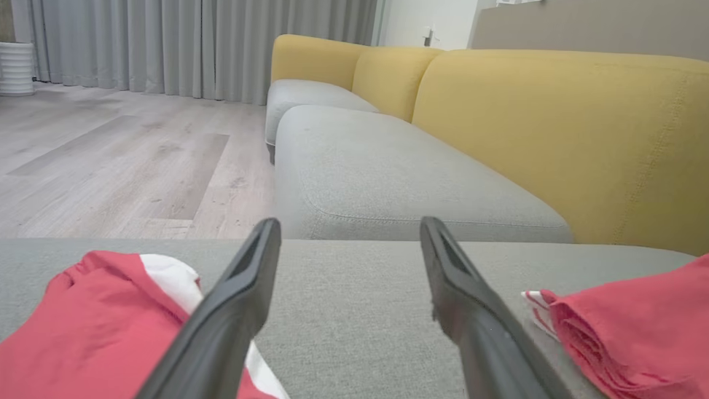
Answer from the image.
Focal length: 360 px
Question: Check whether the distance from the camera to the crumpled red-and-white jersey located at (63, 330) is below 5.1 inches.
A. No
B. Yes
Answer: A. No

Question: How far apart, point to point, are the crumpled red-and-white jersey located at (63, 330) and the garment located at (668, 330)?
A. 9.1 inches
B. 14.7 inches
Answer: B. 14.7 inches

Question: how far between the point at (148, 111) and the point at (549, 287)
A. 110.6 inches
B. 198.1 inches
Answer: A. 110.6 inches

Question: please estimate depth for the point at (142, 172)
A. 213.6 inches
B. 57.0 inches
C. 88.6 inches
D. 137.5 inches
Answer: B. 57.0 inches

